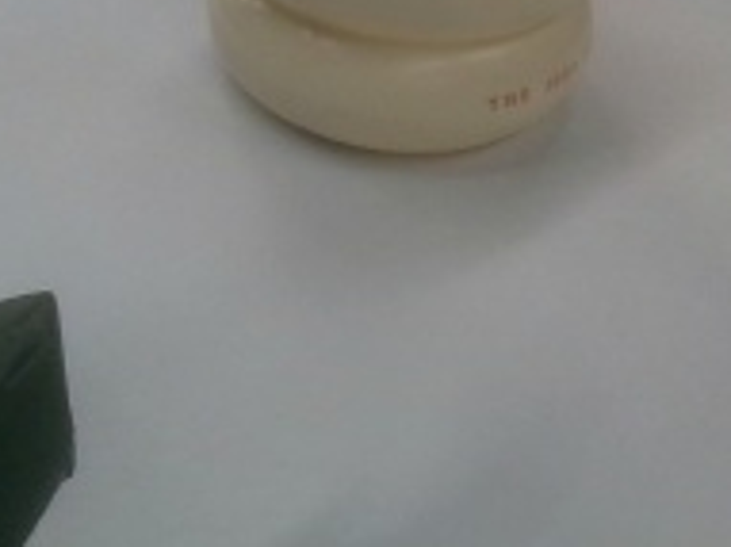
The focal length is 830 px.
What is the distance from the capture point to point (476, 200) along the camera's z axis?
0.673 ft

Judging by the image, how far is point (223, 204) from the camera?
19.7cm

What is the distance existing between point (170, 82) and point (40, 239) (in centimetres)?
6.5

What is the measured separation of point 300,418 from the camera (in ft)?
0.53

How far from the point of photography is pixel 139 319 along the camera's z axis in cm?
17.3

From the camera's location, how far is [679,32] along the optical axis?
10.54 inches

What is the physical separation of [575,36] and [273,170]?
0.08 metres

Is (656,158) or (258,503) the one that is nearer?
(258,503)

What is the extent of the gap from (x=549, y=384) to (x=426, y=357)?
2.5cm

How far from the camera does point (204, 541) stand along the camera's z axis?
0.465 ft

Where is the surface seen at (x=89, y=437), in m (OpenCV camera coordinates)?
(-0.051, 0.031, 0.153)

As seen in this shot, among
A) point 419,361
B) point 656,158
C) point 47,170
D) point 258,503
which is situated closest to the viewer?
point 258,503

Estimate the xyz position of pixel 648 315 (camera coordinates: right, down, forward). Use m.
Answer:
(0.063, 0.009, 0.185)

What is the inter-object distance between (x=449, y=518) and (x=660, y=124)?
13.8cm

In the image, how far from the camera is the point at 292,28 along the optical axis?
0.631 ft

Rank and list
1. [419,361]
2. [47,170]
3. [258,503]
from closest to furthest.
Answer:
[258,503] < [419,361] < [47,170]

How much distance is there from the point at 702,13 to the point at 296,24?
0.511 ft

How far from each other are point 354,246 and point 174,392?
55 millimetres

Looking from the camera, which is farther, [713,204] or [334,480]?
[713,204]

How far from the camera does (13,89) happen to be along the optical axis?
0.722 feet

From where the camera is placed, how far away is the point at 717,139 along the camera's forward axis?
23.1 cm

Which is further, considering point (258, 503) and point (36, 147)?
point (36, 147)

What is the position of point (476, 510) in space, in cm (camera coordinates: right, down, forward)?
(2.0, 4.3, 15.0)
